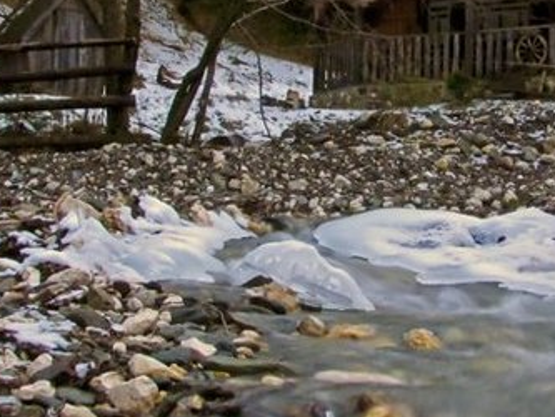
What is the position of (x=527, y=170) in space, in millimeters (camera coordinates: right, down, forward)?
(2541, -378, 10386)

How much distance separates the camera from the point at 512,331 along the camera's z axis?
6.03 m

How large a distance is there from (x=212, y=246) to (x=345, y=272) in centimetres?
115

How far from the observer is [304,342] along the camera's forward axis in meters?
5.61

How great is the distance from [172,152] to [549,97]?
990cm

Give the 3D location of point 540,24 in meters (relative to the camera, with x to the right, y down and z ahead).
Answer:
(5.93, -4.16, 22.86)

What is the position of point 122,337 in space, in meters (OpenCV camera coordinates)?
(-0.76, 0.64, 5.31)

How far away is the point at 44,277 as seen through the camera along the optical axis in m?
6.42

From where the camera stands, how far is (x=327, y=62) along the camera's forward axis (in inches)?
893

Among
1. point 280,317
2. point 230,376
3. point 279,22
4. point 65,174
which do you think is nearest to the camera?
point 230,376

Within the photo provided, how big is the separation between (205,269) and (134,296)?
1.14 metres

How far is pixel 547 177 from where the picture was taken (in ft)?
33.2

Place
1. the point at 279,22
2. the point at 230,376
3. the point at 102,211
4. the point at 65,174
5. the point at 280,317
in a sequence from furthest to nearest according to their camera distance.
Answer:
the point at 279,22
the point at 65,174
the point at 102,211
the point at 280,317
the point at 230,376

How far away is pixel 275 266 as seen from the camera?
7.09 meters

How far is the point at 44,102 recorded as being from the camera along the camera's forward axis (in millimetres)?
12696

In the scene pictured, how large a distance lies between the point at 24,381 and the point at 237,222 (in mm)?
3995

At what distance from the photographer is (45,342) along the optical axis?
512 centimetres

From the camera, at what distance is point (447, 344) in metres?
5.74

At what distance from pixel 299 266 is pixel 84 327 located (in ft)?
6.52

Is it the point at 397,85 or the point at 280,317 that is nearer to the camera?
the point at 280,317

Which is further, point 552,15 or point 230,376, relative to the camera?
point 552,15

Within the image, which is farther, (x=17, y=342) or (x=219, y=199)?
(x=219, y=199)

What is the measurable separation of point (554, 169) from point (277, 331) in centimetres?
545
